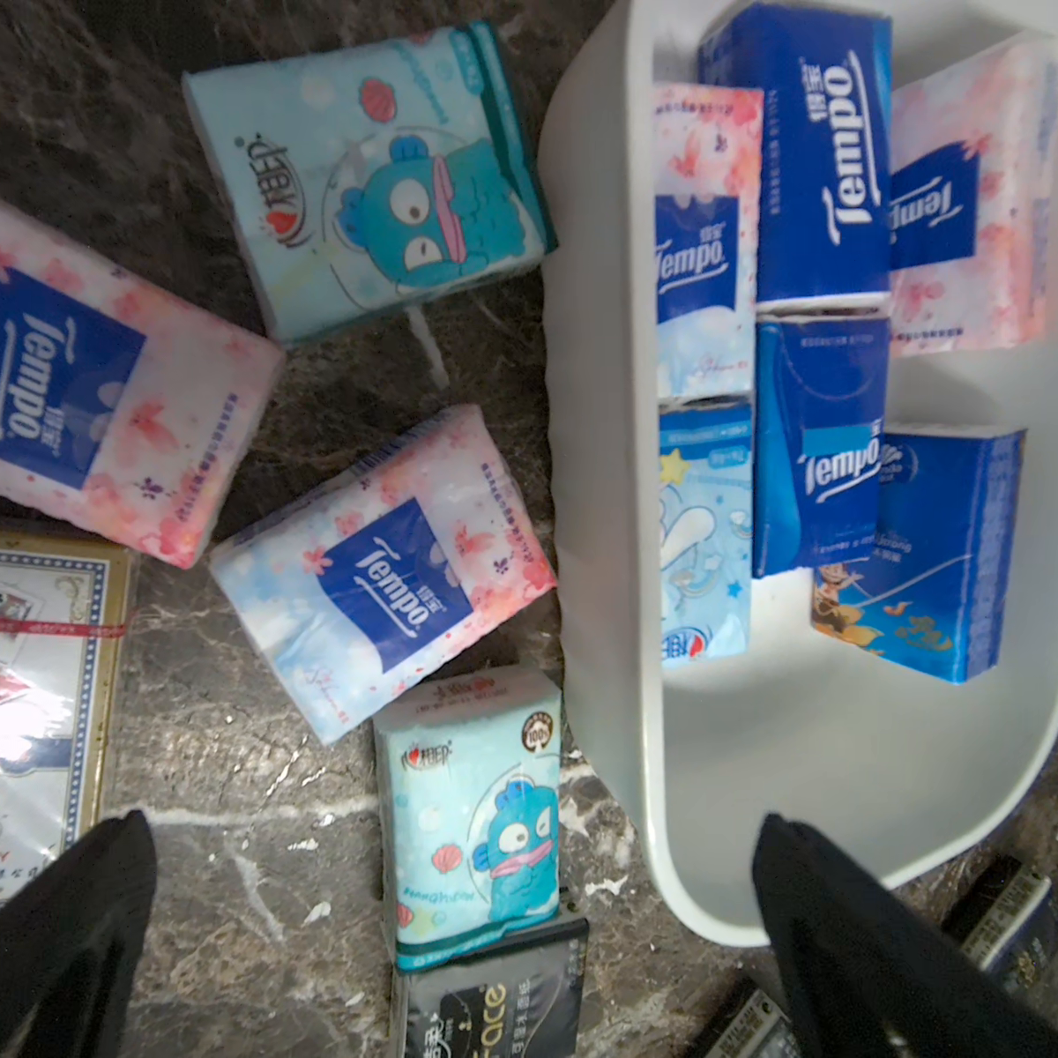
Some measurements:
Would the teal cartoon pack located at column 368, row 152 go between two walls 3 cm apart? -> no
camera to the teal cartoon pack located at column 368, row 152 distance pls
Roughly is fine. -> around 13 cm
